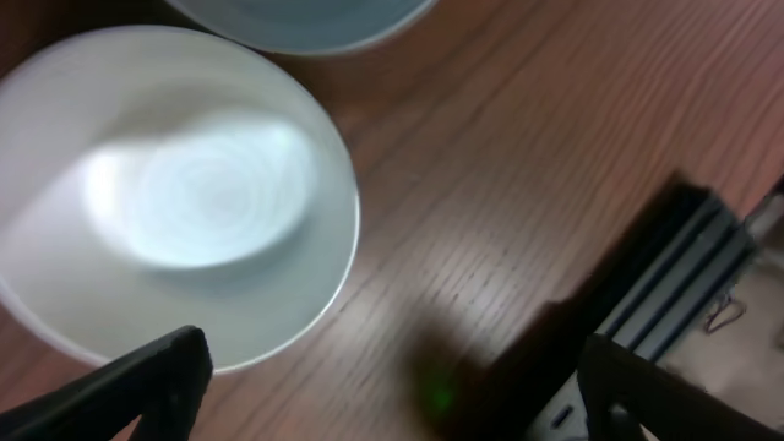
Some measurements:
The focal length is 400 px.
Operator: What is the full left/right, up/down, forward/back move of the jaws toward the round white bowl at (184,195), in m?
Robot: Left: 0.089 meters, up: 0.009 meters, forward: 0.088 meters
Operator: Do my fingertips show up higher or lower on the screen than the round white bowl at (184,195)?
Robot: Lower
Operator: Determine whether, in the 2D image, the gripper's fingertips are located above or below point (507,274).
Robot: Below
